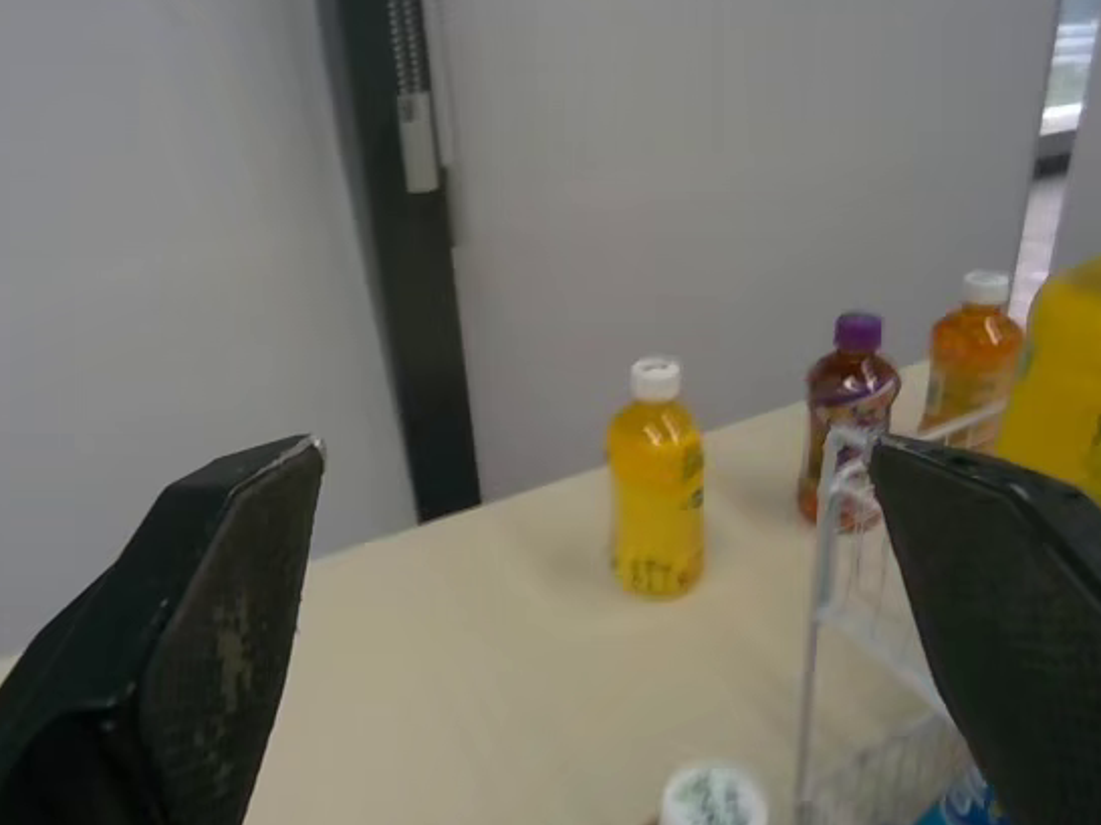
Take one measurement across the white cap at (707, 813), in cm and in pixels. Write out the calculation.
True span ≈ 2.8 cm
Opposite edges: (660, 813), (767, 813)
Span in the image = 767 - 660 = 107 px
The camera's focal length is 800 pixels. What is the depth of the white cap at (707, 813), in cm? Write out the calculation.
Depth = focal length × true span / span in the image = 800 × 2.8 / 107 = 20.9 cm
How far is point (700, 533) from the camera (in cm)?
51.4
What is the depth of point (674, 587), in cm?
51.7
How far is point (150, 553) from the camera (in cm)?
6.8
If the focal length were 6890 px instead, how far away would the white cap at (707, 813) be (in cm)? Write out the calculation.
Depth = focal length × true span / span in the image = 6890 × 2.8 / 107 = 180.3 cm
